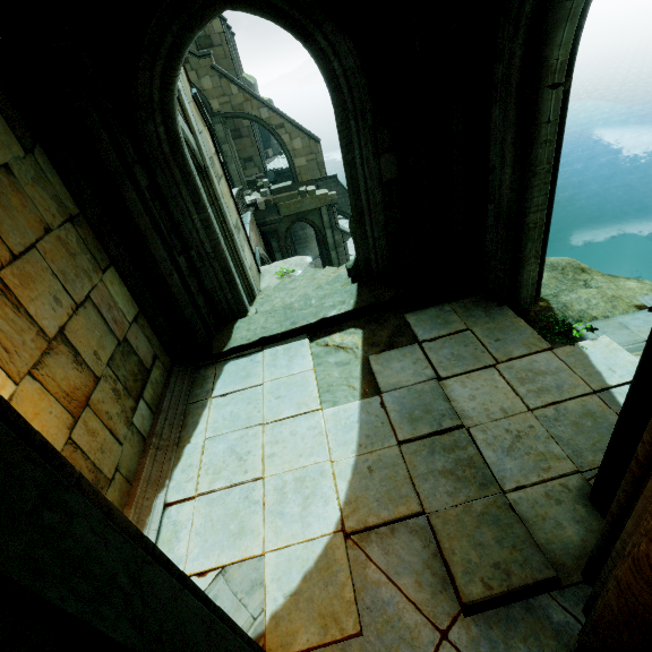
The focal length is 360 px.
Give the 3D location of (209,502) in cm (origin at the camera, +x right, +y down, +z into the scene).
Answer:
(-129, 197, 419)

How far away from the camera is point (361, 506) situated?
12.3ft

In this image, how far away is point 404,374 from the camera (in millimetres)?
4998

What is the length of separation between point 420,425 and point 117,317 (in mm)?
4082

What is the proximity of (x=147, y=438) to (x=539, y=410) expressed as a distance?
484cm

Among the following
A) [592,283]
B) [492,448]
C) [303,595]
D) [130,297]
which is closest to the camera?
[303,595]

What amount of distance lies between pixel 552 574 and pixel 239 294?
19.4 ft

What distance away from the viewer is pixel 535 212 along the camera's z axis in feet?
15.6

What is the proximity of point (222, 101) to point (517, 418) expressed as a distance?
23.4m

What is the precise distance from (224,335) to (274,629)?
436 cm

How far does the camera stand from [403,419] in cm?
444

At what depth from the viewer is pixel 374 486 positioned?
3.87 metres

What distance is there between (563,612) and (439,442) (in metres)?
1.68

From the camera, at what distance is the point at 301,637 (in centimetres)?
304

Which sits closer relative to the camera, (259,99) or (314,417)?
(314,417)

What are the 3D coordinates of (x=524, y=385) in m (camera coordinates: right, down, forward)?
(2.48, 0.74, 4.47)

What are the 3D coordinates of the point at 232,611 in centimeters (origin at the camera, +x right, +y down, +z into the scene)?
(-81, 251, 332)

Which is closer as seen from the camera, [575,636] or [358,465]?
[575,636]

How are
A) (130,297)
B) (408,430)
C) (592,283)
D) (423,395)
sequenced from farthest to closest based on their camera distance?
(592,283) > (130,297) > (423,395) > (408,430)

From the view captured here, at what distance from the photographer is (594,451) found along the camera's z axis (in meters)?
3.69

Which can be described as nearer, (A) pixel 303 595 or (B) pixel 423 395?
(A) pixel 303 595

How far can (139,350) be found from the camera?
516 centimetres

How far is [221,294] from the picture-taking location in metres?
6.69
